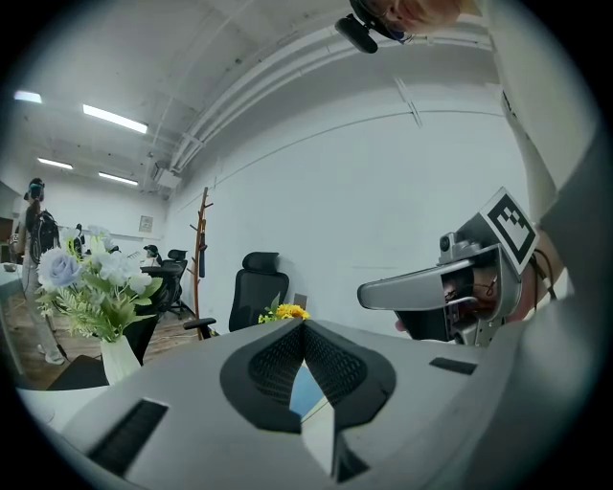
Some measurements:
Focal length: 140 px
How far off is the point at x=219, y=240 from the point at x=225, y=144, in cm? About 162.4 centimeters.
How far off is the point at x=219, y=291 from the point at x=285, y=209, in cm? About 126.1 centimeters.
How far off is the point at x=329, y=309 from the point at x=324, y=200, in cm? About 72.4 centimeters.
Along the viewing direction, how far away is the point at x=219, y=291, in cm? About 151.0 centimeters.
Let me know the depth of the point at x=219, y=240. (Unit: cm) About 158.9 centimeters.
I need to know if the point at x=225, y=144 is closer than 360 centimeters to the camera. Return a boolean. True
